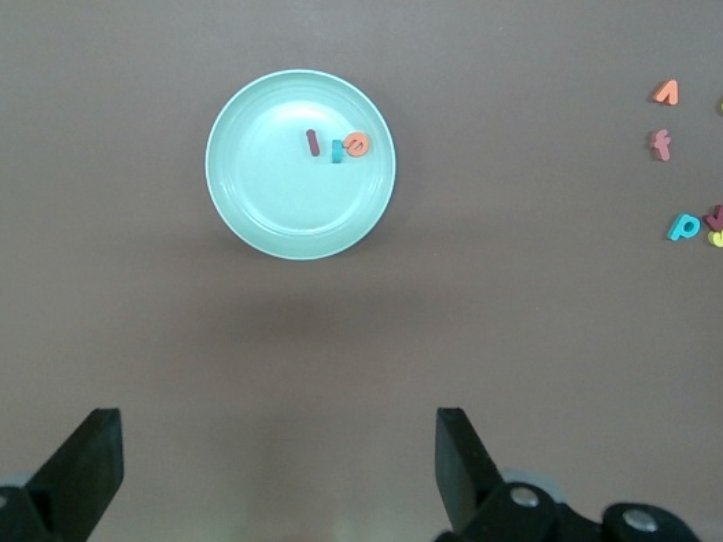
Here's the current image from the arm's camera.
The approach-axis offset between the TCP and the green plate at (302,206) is 0.418 m.
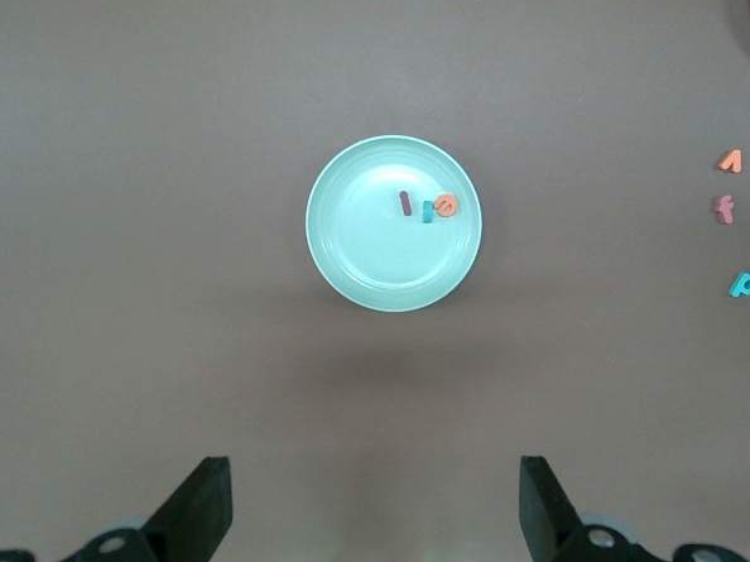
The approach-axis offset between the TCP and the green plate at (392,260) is 0.416 m.
